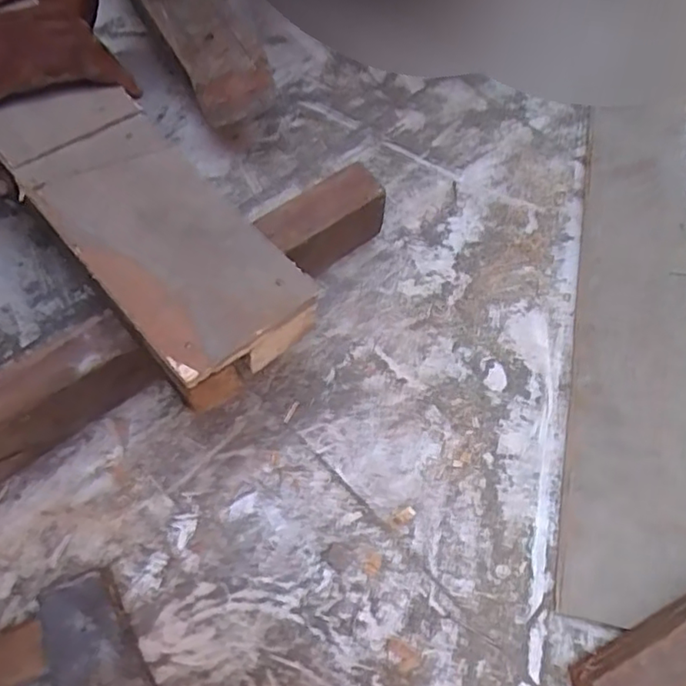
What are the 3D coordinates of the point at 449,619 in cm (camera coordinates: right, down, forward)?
(7.1, 18.2, 41.6)

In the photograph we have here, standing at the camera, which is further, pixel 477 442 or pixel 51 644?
pixel 477 442

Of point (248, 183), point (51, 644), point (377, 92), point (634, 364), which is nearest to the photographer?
point (51, 644)

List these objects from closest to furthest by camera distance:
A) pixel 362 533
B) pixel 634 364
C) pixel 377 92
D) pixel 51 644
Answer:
1. pixel 51 644
2. pixel 362 533
3. pixel 634 364
4. pixel 377 92

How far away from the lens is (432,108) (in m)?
0.63

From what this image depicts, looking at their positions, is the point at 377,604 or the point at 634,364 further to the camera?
the point at 634,364

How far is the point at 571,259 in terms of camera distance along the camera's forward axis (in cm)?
54.4

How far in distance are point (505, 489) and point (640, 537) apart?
95 mm

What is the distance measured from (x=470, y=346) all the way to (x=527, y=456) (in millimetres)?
99

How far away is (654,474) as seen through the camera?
45.0 centimetres

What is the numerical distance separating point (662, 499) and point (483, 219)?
281 mm

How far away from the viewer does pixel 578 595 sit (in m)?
0.41

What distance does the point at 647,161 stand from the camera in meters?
0.58

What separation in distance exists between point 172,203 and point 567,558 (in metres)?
0.36

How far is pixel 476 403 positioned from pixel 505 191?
0.737 ft

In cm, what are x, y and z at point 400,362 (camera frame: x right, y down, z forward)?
(4.7, 1.5, 50.1)

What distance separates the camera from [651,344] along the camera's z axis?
1.626 ft

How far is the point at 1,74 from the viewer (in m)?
0.43

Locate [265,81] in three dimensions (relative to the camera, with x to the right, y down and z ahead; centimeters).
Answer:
(-6.7, -22.7, 52.3)

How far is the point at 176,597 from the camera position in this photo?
41.8 cm

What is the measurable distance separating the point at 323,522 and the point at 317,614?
5.8cm

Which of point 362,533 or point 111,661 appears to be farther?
point 362,533

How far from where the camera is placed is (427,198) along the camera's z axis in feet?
1.90
